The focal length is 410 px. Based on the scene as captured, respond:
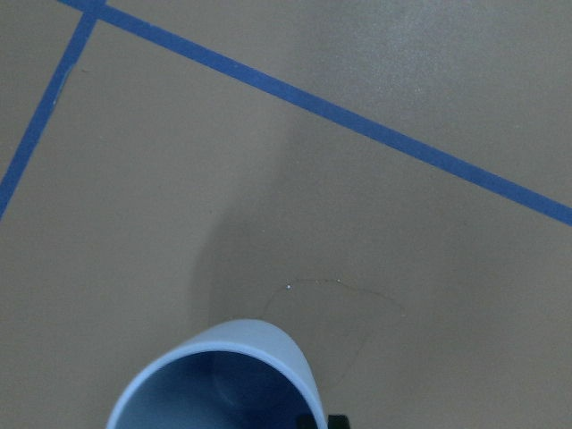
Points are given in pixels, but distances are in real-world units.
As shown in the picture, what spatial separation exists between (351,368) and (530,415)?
113mm

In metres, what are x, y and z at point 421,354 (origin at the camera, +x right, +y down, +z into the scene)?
(0.082, 0.086, 0.250)

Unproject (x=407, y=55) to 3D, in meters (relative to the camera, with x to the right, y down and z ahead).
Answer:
(0.075, -0.096, 0.252)

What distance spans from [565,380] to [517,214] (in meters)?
0.10

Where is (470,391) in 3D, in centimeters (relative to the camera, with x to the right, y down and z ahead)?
(11.2, 10.8, 25.0)

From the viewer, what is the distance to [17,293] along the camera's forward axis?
0.25m

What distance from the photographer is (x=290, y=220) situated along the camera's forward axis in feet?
0.82

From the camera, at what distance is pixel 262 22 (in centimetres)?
25.2

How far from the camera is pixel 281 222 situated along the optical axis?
0.822 feet

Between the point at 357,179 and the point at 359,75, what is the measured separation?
0.208ft

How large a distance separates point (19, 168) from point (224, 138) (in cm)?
12.7

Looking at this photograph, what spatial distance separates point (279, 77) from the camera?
25.2cm

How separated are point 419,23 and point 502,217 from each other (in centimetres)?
12.9

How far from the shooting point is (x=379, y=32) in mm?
252

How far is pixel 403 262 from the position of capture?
9.86 inches

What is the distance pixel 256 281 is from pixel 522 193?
17.0cm

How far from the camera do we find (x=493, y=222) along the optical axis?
251 mm

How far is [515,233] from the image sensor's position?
0.25 metres
